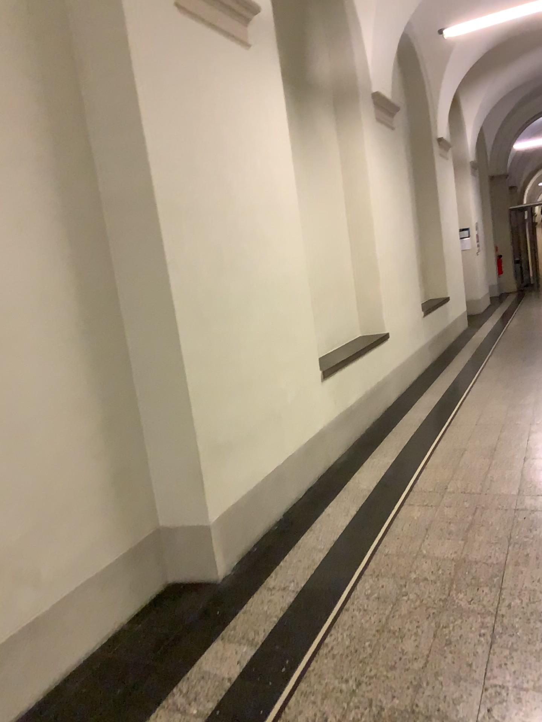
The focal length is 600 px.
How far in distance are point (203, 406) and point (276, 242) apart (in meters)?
1.34

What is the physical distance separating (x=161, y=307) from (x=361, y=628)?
162 cm

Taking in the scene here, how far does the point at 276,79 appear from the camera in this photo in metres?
4.07

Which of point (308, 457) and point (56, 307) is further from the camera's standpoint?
point (308, 457)

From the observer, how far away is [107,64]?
2.67 meters

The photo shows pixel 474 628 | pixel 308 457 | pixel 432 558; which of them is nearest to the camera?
pixel 474 628

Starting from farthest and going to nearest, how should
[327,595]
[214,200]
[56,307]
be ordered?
[214,200] → [327,595] → [56,307]

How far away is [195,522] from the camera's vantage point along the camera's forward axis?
2934 mm

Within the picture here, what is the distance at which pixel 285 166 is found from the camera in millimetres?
4035

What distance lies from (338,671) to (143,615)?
3.27 feet

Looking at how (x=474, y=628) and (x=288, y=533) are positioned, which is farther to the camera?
(x=288, y=533)

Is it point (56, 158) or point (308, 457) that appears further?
point (308, 457)

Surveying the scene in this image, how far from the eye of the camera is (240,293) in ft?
11.0

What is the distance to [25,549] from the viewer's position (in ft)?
7.37

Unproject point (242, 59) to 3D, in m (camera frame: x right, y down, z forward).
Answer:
(-0.16, -1.74, 3.55)

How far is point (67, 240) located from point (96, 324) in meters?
0.39

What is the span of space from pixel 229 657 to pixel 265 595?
437 mm

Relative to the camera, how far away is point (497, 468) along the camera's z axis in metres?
3.79

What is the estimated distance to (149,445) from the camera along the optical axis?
293cm

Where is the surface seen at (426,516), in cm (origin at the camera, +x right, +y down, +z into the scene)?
(85, 89, 328)

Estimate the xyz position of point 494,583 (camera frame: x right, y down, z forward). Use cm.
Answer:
(94, 97, 253)

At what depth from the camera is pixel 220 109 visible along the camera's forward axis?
128 inches

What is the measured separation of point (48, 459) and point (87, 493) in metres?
0.28
